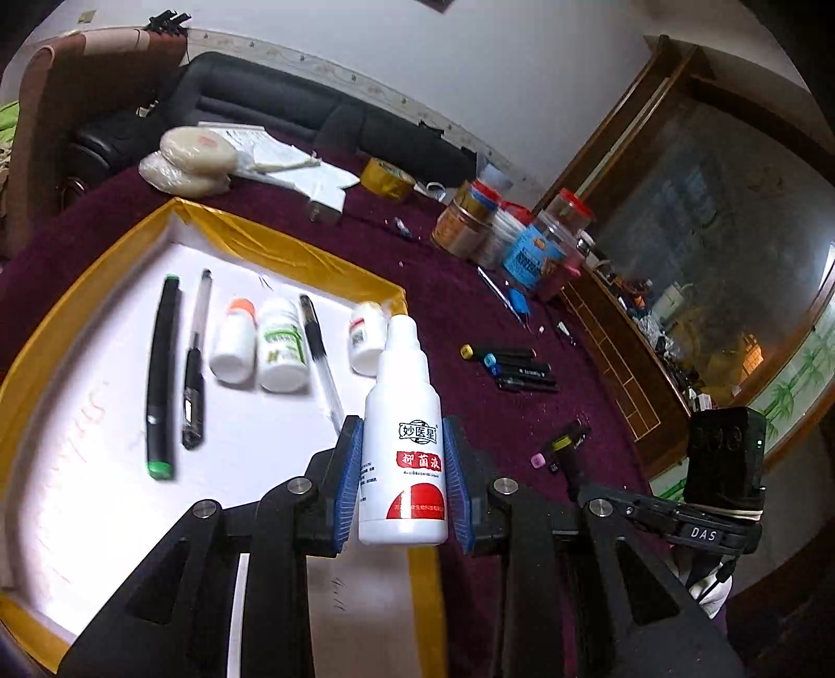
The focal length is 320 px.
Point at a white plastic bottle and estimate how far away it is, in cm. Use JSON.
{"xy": [401, 476], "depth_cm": 9.6}
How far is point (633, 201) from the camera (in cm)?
125.3
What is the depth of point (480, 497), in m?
0.075
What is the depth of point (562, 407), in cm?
40.7
